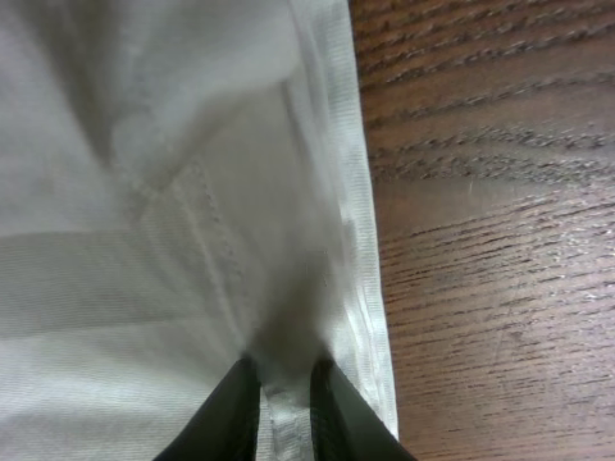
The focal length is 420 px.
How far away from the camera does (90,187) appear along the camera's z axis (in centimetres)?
7.9

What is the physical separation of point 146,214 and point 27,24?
0.038m

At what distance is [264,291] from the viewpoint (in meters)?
0.089

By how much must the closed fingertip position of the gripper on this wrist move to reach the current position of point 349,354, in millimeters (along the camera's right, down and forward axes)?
(15, -6, 0)

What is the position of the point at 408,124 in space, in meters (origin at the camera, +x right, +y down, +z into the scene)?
(0.017, -0.018, 0.073)

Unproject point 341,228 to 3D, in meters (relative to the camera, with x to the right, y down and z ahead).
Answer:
(0.006, 0.000, 0.082)

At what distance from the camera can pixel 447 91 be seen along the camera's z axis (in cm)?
7.0

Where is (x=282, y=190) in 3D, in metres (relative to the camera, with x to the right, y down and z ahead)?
(-0.005, -0.008, 0.079)

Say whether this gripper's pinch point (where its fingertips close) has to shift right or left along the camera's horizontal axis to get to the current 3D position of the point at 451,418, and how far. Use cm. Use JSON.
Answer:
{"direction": "right", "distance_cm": 4.1}

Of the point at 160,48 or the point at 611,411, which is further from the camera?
the point at 611,411

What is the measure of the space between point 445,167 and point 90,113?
6.5 centimetres

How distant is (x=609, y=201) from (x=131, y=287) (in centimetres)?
9.6

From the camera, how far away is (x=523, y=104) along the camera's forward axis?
0.070 metres

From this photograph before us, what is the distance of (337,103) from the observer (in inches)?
2.82

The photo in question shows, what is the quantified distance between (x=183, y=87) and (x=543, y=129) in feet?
0.201

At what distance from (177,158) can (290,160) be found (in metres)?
0.021

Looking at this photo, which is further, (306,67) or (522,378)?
(522,378)

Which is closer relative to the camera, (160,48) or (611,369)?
(160,48)

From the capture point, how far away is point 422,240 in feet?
0.271

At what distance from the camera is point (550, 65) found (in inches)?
2.66

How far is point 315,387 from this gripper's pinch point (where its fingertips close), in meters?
0.008

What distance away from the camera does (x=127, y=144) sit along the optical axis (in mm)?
75

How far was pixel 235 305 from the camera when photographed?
0.091 metres

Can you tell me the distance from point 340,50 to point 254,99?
0.016 metres
